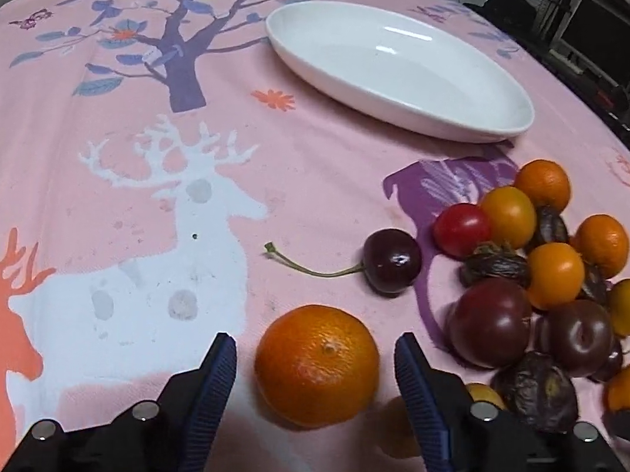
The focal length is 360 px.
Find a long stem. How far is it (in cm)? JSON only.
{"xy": [316, 271], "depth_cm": 16.7}
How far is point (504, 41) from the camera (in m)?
0.468
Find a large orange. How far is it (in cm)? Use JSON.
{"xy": [316, 366], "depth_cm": 10.9}
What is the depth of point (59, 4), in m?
0.318
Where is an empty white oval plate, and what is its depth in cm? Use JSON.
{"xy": [402, 68], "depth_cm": 31.6}
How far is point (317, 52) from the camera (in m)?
0.297
